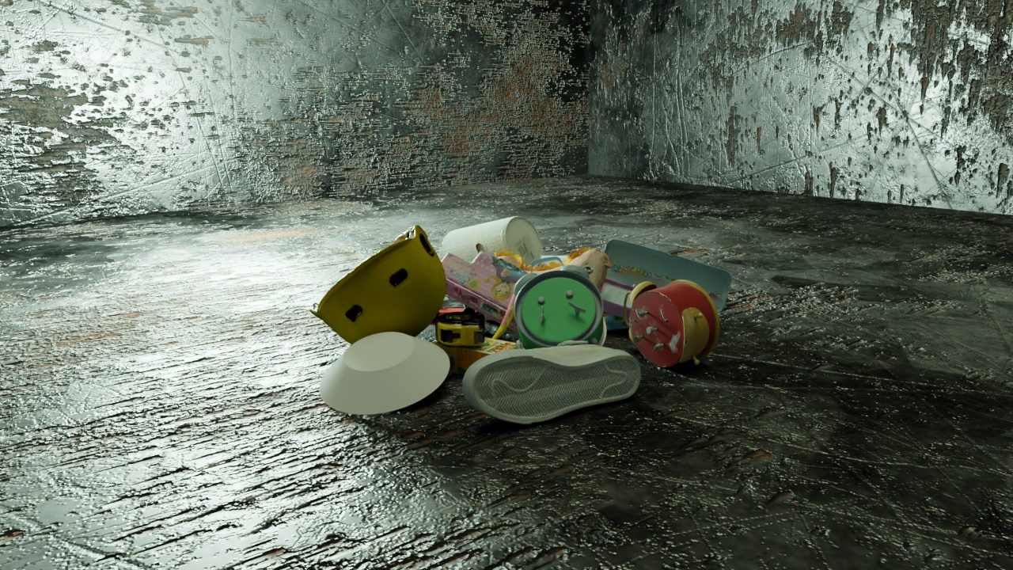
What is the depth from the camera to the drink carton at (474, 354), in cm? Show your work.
Edge pixels: (440, 348), (518, 343)
True size parallel to the image plane: about 11.0 cm
Size in the image = sqrt((518 - 440)^2 + (348 - 343)^2) = 78 px
Focal length: about 730 px
Depth = focal length * true size / size in the image = 730 * 11.0 / 78 = 102.9 cm
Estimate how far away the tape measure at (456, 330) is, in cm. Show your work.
Edge pixels: (435, 327), (485, 327)
True size parallel to the image plane: about 7.0 cm
Size in the image = 485 - 435 = 50 px
Depth = focal length * true size / size in the image = 730 * 7.0 / 50 = 102.2 cm
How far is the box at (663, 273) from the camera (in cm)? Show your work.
Edge pixels: (603, 282), (731, 282)
True size parallel to the image plane: about 21.0 cm
Size in the image = 731 - 603 = 128 px
Depth = focal length * true size / size in the image = 730 * 21.0 / 128 = 119.8 cm
